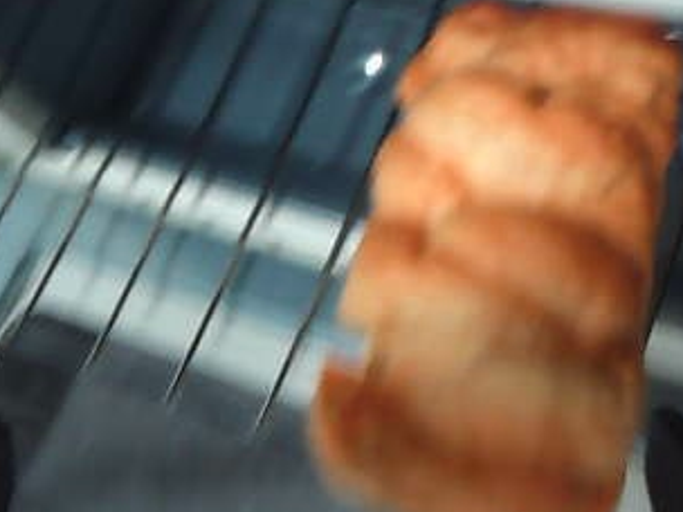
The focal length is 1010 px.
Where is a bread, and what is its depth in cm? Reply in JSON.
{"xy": [497, 286], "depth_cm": 16.5}
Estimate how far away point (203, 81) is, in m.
0.322
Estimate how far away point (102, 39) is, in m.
0.313
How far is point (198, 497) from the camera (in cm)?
29.6
